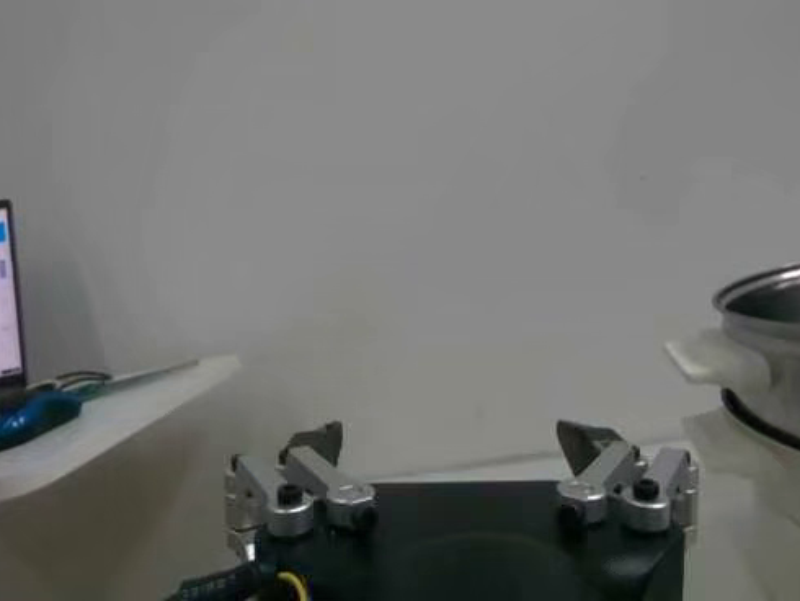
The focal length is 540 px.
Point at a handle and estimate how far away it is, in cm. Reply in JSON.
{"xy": [717, 361], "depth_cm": 33.2}
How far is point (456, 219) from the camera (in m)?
0.676
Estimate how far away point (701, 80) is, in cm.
61.3
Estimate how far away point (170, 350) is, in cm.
75.6
